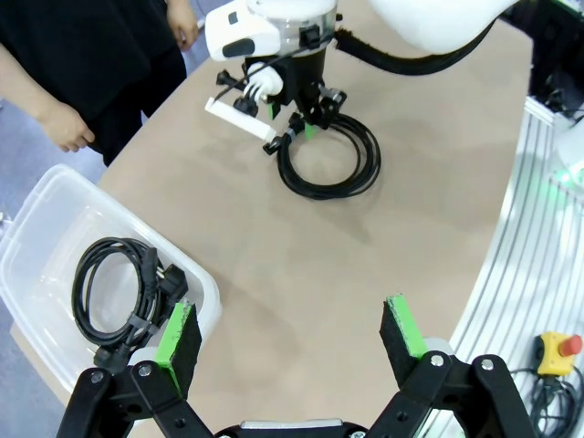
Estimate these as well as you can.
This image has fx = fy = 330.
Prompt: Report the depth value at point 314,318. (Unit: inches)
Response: Approx. 16.2 inches

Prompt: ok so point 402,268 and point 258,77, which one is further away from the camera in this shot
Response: Point 402,268

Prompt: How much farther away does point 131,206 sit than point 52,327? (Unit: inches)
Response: Approx. 4.4 inches

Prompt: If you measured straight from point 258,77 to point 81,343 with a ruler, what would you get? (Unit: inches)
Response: Approx. 16.8 inches

